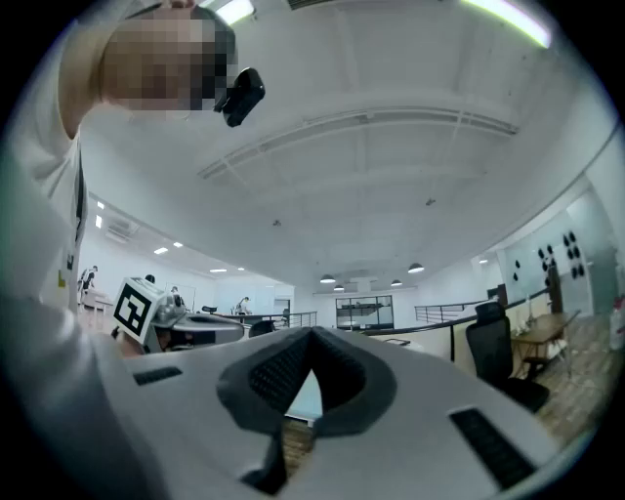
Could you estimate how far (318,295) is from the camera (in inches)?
297.93

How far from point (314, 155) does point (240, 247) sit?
2382 millimetres

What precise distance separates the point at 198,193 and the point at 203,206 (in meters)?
0.246

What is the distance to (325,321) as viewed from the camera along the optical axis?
690.0 cm

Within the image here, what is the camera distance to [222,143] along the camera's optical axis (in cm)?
167.2

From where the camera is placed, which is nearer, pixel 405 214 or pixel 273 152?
pixel 273 152

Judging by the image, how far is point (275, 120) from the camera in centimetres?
148.8

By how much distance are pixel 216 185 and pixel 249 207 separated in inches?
36.90

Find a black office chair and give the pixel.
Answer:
[491,344]

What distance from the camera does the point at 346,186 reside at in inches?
110.92

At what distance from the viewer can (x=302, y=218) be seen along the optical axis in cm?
372.2

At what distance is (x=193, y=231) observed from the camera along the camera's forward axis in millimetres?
2087

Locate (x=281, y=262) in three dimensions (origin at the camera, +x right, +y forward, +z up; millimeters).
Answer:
(-994, 4394, -275)

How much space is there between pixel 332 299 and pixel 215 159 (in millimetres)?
7190

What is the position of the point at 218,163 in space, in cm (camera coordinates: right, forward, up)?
(-159.0, 196.4, 148.1)

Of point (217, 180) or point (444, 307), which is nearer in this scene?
point (217, 180)

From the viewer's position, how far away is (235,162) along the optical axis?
2.009m

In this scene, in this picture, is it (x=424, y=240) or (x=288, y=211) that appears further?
(x=424, y=240)
